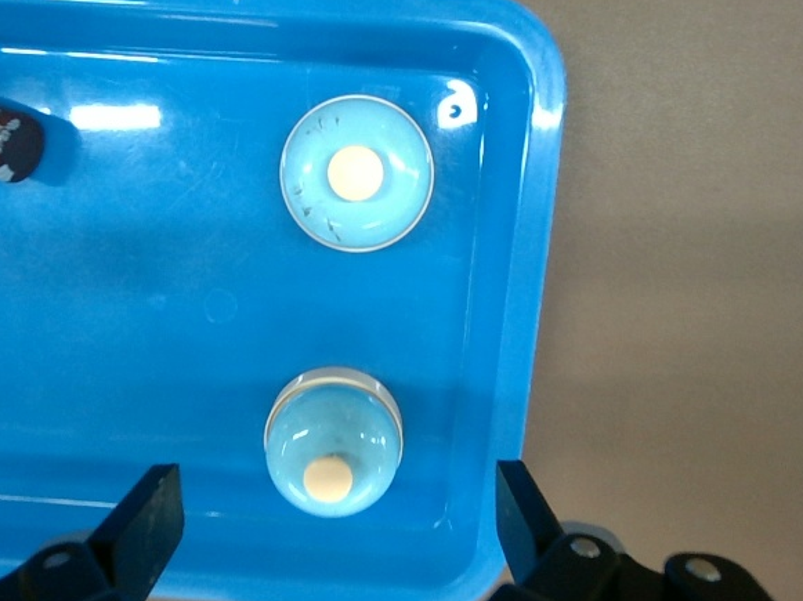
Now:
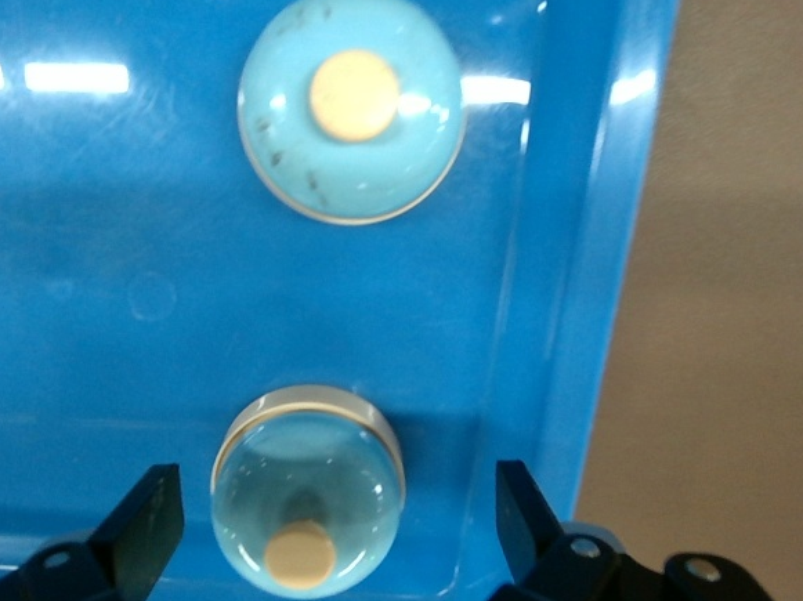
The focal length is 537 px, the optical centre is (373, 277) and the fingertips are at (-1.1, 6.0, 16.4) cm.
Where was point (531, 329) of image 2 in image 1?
[486, 321]
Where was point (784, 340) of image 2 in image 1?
[682, 325]
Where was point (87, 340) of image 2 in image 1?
[175, 337]
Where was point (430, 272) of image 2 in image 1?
[416, 283]
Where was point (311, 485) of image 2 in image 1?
[335, 433]
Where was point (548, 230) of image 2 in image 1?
[493, 251]
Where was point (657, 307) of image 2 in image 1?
[583, 303]
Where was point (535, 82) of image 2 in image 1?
[482, 148]
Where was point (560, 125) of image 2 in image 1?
[497, 179]
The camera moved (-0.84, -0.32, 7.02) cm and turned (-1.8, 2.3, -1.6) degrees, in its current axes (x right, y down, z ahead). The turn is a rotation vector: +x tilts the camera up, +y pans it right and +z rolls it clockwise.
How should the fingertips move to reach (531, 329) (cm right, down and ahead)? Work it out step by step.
Match in image 1: (486, 321)
Lens distortion: small
Without the rotation = (486, 321) rotated by (1.8, -2.3, 1.6) degrees = (462, 307)
Shift in x = 462 - 531 = -69 px
Pixels from centre = 462 - 373 = 89 px
Depth = (focal length * move right - pixels from centre * move ahead) / shift = (537 * (-0.84) - 89 * 7.02) / (-69) = (-451.08 - 624.78) / (-69) = -1075.86 / (-69) = 15.6 cm
Right of the camera = (x - centre x) * depth / focal length = (531 - 373) * 15.6 / 537 = 4.6 cm
Down from the camera = (y - centre y) * depth / focal length = (329 - 277) * 15.6 / 537 = 1.5 cm
From the fingertips = (right, down, depth) - fingertips = (4.6, 1.5, 15.6) - (-1.1, 6.0, 16.4) = (5.7, -4.5, -0.8) cm
Between the fingers? no
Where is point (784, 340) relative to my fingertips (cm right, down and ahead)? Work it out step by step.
Match in image 1: (682, 325)
Lens distortion: small
Without the rotation = (682, 325) rotated by (1.8, -2.3, 1.6) degrees = (652, 315)
Shift in x = 652 - 784 = -132 px
Pixels from centre = 652 - 373 = 279 px
Depth = (focal length * move right - pixels from centre * move ahead) / shift = (537 * (-0.84) - 279 * 7.02) / (-132) = (-451.08 - 1958.58) / (-132) = -2409.66 / (-132) = 18.3 cm
Right of the camera: about 14.2 cm
Down from the camera: about 2.2 cm
From the fingertips = (right, down, depth) - fingertips = (14.2, 2.2, 18.3) - (-1.1, 6.0, 16.4) = (15.3, -3.8, 1.9) cm
Between the fingers? no
